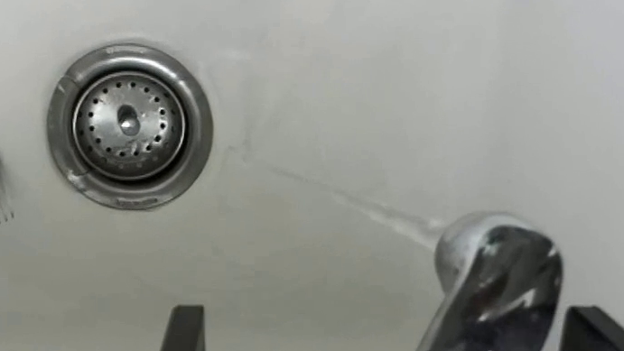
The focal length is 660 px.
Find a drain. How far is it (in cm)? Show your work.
Location: (128, 119)
Edge pixels: (48, 120), (211, 133)
Size in pixels = √((211 − 48)² + (133 − 120)²) = 164 px
Actual size ≈ 11.2 cm
Distance from the camera = focal length × actual size ÷ size in pixels = 660 × 11.2 ÷ 164 = 45.1 cm
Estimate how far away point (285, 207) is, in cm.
49.8
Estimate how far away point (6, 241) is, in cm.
46.2
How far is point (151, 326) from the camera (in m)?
0.49
